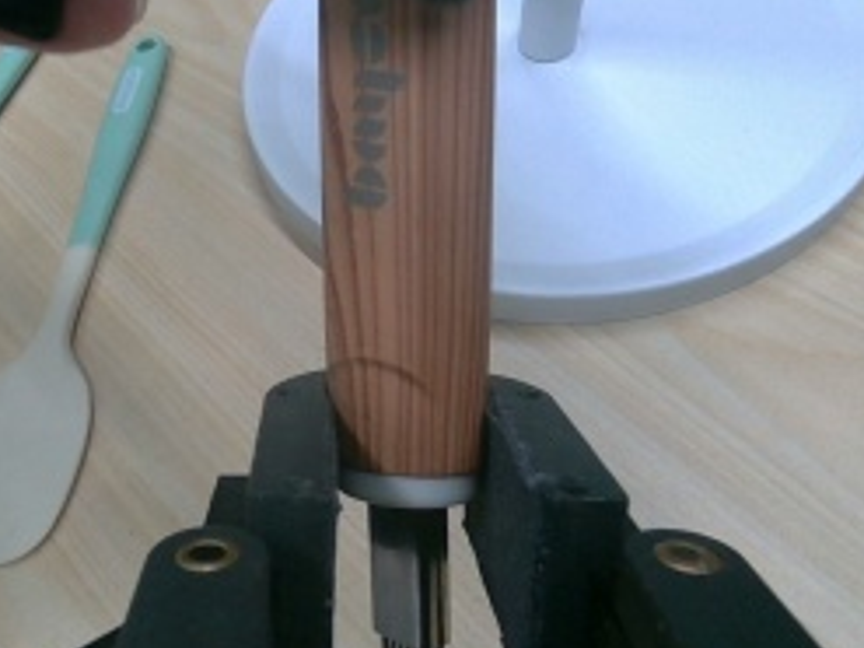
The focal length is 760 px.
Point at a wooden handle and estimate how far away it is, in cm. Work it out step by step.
Position in the image: (404, 43)
Opposite edges: (323, 222), (491, 222)
Apparent span = 491 - 323 = 168 px
True span: about 1.9 cm
Depth = focal length * true span / apparent span = 760 * 1.9 / 168 = 8.6 cm
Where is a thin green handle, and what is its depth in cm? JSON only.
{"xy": [138, 85], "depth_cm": 27.9}
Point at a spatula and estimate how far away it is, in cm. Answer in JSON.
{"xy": [22, 432], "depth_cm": 22.3}
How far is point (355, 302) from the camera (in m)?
0.085
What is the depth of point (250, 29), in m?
0.298
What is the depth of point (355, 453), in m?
0.088
